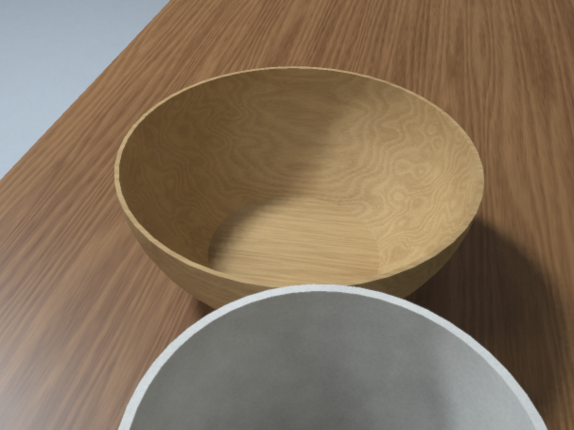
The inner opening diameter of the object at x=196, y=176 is 13.8 centimeters.
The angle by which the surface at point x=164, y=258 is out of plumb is 5 deg.
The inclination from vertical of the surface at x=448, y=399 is 1 deg.
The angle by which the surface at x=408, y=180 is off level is 55 deg.
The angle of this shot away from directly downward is 48 deg.
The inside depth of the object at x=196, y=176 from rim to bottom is 5.5 centimeters.
